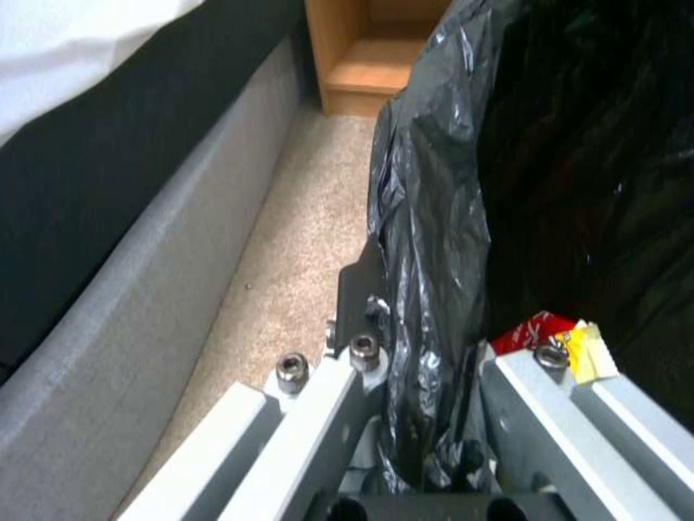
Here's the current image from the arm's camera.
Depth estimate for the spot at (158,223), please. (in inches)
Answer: 17.3 in from the camera.
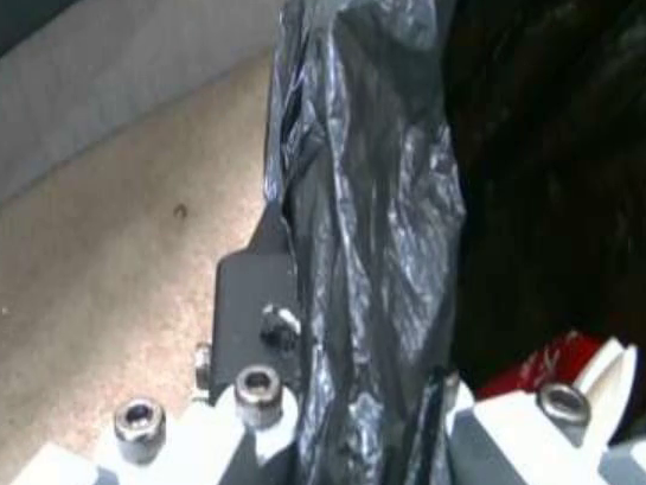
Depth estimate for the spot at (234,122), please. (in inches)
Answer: 25.8 in from the camera.
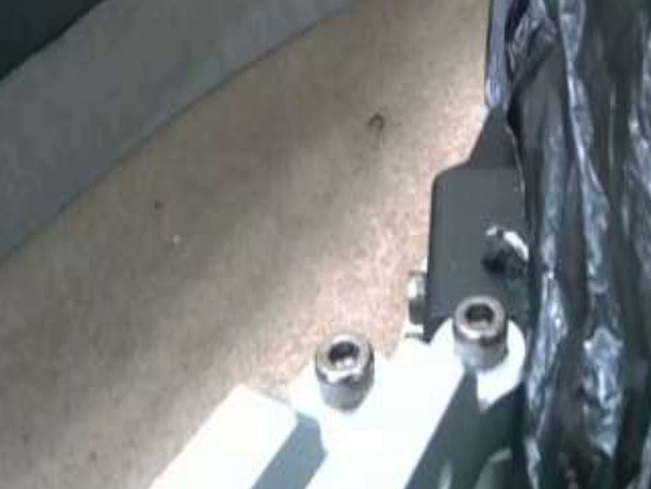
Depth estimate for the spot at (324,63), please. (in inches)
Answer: 26.1 in from the camera.
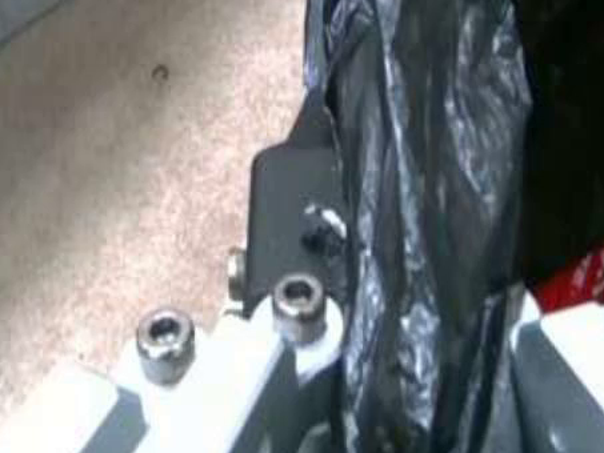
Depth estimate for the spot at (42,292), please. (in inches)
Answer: 19.5 in from the camera.
